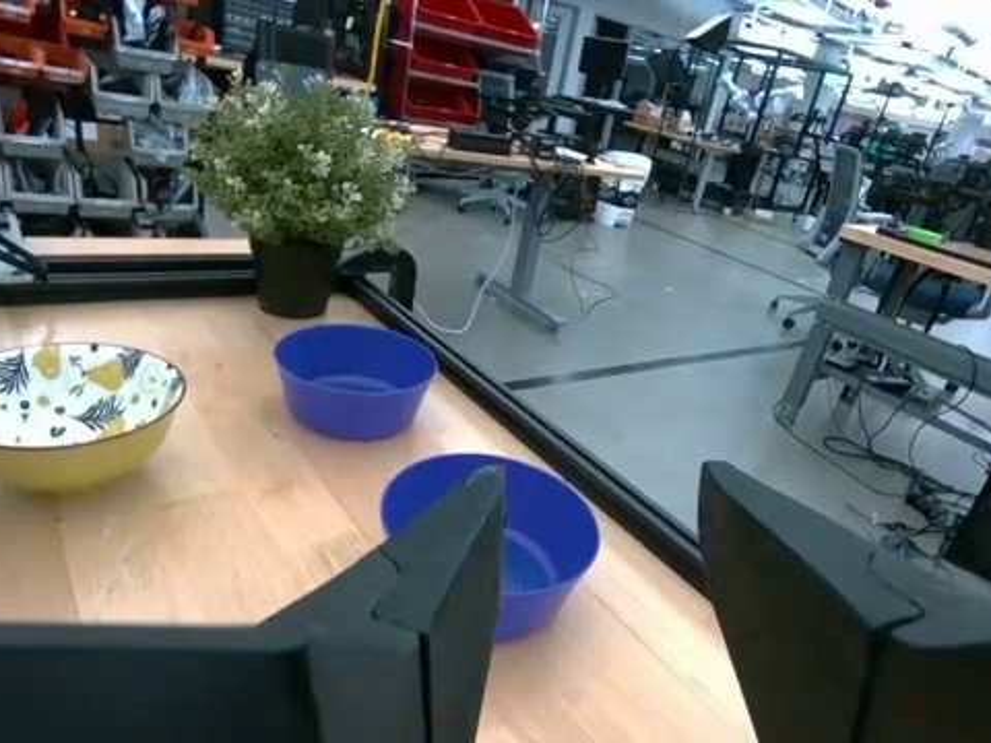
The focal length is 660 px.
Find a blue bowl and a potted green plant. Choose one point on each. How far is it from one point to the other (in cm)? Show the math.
Blue bowl: at (356, 370), depth ≈ 55.3 cm
Potted green plant: at (296, 174), depth ≈ 55.6 cm
Offset in the image plane ≈ 17.4 cm
Depth offset = 55.6 - 55.3 = 0.3 cm
Distance = √(offset in the image plane² + depth offset²) = √(17.4² + 0.3²) = 17.4 cm
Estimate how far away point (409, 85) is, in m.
4.593
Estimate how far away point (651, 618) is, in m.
0.385
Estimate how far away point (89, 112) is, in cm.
195.4
